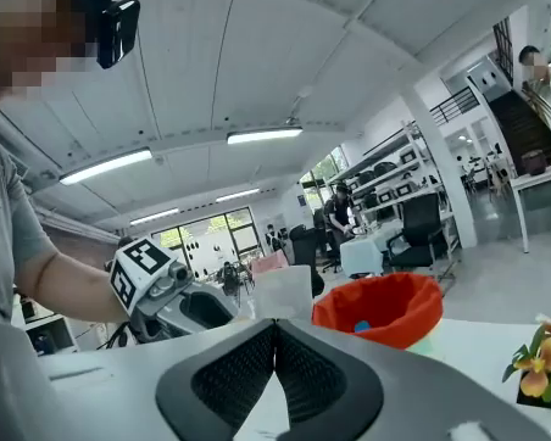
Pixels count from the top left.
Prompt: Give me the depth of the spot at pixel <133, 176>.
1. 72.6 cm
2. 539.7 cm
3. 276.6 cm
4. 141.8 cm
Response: 3

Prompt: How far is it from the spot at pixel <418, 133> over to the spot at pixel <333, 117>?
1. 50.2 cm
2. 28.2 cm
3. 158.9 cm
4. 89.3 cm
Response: 3

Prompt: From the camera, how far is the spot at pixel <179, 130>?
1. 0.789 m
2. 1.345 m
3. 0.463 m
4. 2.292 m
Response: 4

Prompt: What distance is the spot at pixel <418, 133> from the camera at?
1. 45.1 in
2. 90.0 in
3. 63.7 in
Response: 2

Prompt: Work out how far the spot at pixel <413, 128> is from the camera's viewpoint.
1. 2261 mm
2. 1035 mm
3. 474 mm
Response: 1

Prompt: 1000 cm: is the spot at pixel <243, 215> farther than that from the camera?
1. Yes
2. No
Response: 2

